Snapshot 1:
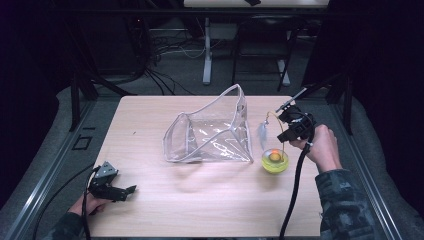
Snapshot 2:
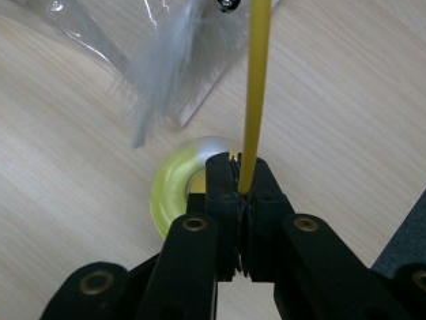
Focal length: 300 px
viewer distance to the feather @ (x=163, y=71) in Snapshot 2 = 289 millimetres
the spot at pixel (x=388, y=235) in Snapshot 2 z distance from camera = 291 millimetres
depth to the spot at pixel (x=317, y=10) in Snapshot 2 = 304 millimetres
